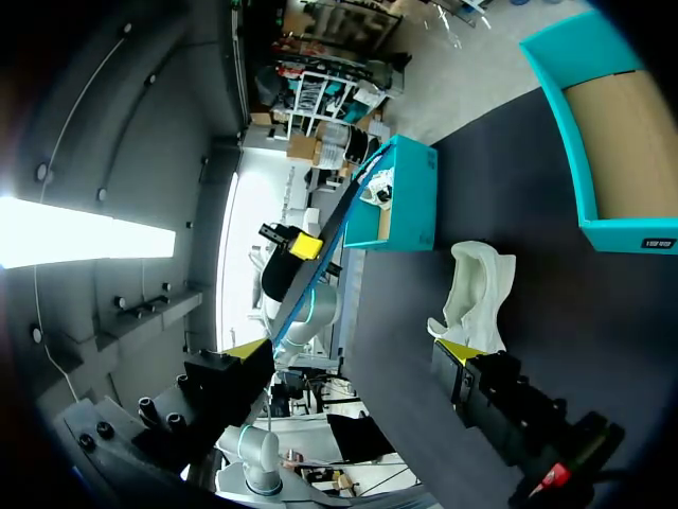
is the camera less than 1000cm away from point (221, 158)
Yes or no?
yes
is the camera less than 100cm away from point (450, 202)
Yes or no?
yes
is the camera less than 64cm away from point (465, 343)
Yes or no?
yes
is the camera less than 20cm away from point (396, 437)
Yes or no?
no
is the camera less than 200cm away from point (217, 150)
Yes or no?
no
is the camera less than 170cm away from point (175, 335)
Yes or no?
no
